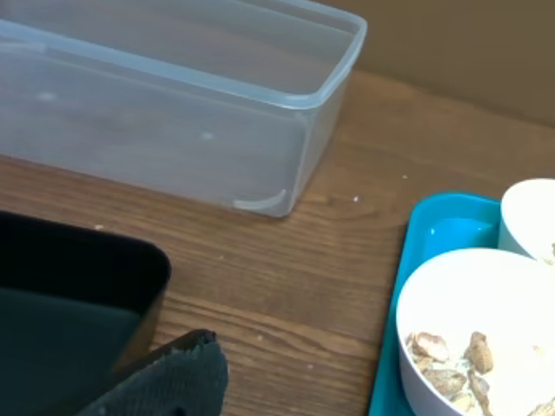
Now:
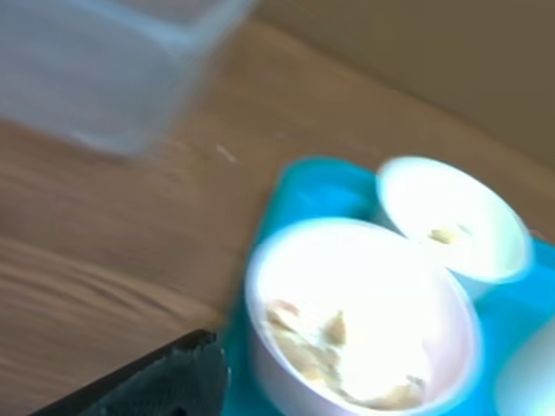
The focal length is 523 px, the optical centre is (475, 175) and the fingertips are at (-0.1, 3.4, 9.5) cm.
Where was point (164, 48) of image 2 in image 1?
[294, 116]
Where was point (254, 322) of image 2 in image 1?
[406, 356]
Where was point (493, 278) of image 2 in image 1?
out of view
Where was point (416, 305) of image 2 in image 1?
[553, 325]
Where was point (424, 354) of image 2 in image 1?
out of view
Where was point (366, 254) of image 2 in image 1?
[497, 278]
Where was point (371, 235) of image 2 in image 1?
[500, 260]
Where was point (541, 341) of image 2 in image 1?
out of view
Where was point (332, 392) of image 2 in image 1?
out of view
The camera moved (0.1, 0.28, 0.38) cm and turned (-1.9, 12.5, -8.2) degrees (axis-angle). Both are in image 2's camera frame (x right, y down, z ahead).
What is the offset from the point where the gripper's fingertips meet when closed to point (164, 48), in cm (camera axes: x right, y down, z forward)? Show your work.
In image 1: (294, 116)
Lens distortion: small
Without the rotation = (294, 116) rotated by (1.9, -12.5, 8.2) degrees = (166, 54)
Disparity in y = 54 − 48 = 6 px, too small to triangulate
Estimated depth ≈ 26.5 cm
Right of the camera ≈ -15.9 cm
Down from the camera ≈ -6.5 cm
Offset = (right, down, depth) − fingertips = (-15.9, -6.5, 26.5) − (-0.1, 3.4, 9.5) = (-15.8, -9.9, 17.0) cm
Would closing now pinch that exact spot? no
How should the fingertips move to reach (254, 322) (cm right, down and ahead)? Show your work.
In image 1: (406, 356)
Lens distortion: small
Without the rotation = (406, 356) rotated by (1.9, -12.5, 8.2) degrees = (260, 326)
Disparity in x = 260 − 254 = 6 px, too small to triangulate
Estimated depth ≈ 22.5 cm
Right of the camera = (x − centre x) × depth ÷ focal length = (254 − 475) × 22.5 ÷ 523 = -9.5 cm
Down from the camera = (y − centre y) × depth ÷ focal length = (322 − 175) × 22.5 ÷ 523 = 6.3 cm
Offset = (right, down, depth) − fingertips = (-9.5, 6.3, 22.5) − (-0.1, 3.4, 9.5) = (-9.4, 2.9, 13.0) cm
Would closing now pinch that exact spot? no
